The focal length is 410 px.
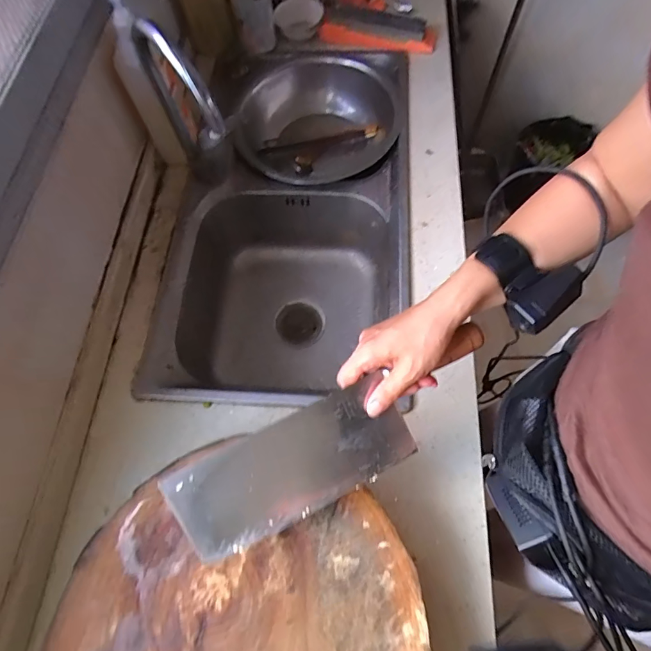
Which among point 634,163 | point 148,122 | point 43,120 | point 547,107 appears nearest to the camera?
point 634,163

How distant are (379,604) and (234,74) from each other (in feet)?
3.246

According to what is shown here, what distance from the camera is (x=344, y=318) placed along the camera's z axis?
0.893 metres

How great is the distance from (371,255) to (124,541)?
65.5cm

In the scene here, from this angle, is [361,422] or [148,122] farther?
[148,122]

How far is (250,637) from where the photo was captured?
40.7 cm

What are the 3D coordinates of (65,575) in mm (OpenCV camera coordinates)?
(-327, 314, 519)

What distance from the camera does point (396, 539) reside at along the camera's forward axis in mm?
431

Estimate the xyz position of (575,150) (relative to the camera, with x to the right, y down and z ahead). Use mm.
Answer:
(894, -628, 1483)

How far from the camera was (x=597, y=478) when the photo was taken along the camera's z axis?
1.108 ft

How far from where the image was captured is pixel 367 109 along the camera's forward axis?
87.5 cm

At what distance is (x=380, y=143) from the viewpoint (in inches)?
34.89

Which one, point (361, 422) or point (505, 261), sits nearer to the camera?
point (505, 261)

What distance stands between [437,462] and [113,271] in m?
0.557

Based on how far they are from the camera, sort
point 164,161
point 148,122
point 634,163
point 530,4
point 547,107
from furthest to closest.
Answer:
1. point 547,107
2. point 530,4
3. point 164,161
4. point 148,122
5. point 634,163

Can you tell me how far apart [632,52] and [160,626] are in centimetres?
187.1

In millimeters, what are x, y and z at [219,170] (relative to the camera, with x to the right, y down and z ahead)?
(-188, -276, 735)

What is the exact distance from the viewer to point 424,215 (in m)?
0.707

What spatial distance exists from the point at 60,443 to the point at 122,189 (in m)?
0.394

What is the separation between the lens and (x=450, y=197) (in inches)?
28.30

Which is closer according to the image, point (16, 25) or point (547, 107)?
point (16, 25)

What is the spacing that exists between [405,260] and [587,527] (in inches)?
17.16

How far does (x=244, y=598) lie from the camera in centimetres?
42.0
